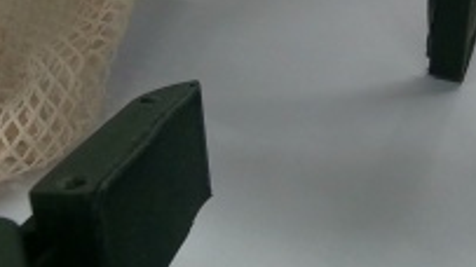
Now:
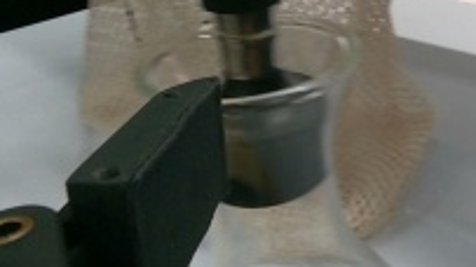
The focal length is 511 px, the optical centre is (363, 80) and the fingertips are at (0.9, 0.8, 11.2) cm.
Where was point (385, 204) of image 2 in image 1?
[69, 107]
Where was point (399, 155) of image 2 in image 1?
[90, 27]
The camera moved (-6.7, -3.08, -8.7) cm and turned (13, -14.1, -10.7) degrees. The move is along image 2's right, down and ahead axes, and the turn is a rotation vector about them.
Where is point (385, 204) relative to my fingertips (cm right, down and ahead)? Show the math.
Same point in image 1: (69, 107)
Lens distortion: small
With the camera's turn undone = (69, 107) rotated by (-13, 14.1, 10.7) degrees = (203, 177)
Shift in x = 203 - 385 = -182 px
Pixels from centre = 203 - 363 = -160 px
Depth = (focal length * move right - pixels from centre * move ahead) / shift = (511 * (-6.7) - (-160) * (-8.7)) / (-182) = (-3423.7 - 1392) / (-182) = -4815.7 / (-182) = 26.5 cm
Right of the camera = (x - centre x) * depth / focal length = (385 - 363) * 26.5 / 511 = 1.1 cm
Down from the camera = (y - centre y) * depth / focal length = (204 - 80) * 26.5 / 511 = 6.4 cm
Offset = (right, down, depth) - fingertips = (1.1, 6.4, 26.5) - (0.9, 0.8, 11.2) = (0.2, 5.6, 15.3) cm
Would closing now pinch that exact spot? no
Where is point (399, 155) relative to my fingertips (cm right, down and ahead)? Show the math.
Same point in image 1: (90, 27)
Lens distortion: small
With the camera's turn undone = (90, 27) rotated by (-13, 14.1, 10.7) degrees = (239, 109)
Shift in x = 239 - 399 = -160 px
Pixels from centre = 239 - 363 = -124 px
Depth = (focal length * move right - pixels from centre * move ahead) / shift = (511 * (-6.7) - (-124) * (-8.7)) / (-160) = (-3423.7 - 1078.8) / (-160) = -4502.5 / (-160) = 28.1 cm
Right of the camera = (x - centre x) * depth / focal length = (399 - 363) * 28.1 / 511 = 2.0 cm
Down from the camera = (y - centre y) * depth / focal length = (155 - 80) * 28.1 / 511 = 4.1 cm
Offset = (right, down, depth) - fingertips = (2.0, 4.1, 28.1) - (0.9, 0.8, 11.2) = (1.1, 3.3, 16.9) cm
Would closing now pinch that exact spot? no
